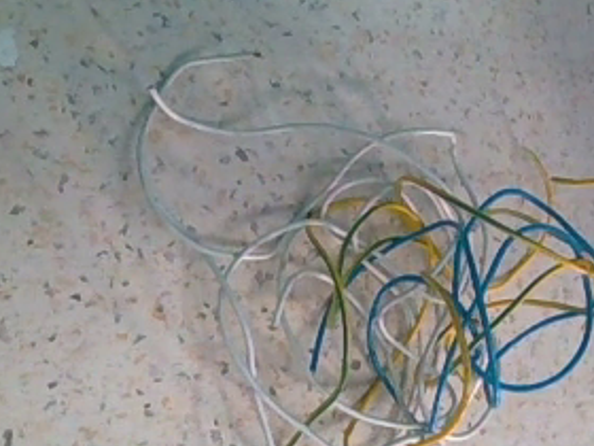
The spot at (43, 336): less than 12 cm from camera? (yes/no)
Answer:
no
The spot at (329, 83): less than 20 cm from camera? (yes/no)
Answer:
no
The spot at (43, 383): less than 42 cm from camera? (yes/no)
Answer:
yes
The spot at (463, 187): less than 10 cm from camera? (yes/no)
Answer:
no
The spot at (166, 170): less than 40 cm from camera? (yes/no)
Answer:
yes
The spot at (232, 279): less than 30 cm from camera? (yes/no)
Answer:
yes
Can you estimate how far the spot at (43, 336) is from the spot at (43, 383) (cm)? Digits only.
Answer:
1.1
